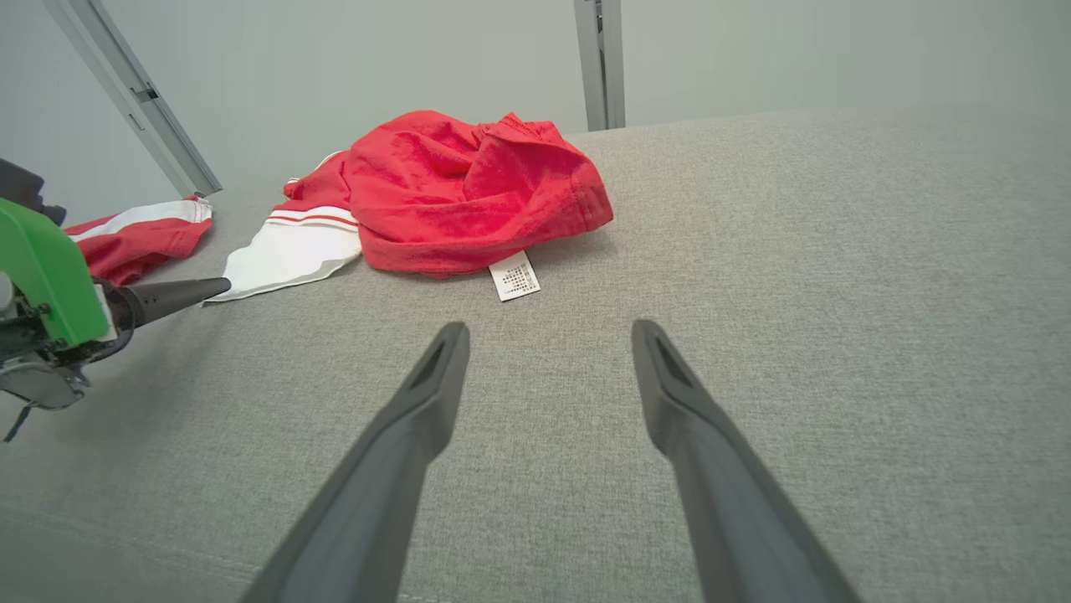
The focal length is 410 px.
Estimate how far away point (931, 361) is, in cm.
17.9
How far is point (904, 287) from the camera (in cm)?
21.0
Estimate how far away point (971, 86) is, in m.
0.63
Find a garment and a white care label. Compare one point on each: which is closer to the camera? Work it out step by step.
Garment: at (128, 241), depth: about 36.4 cm
White care label: at (511, 270), depth: about 26.7 cm
Comparison: 26.7 < 36.4
Answer: white care label
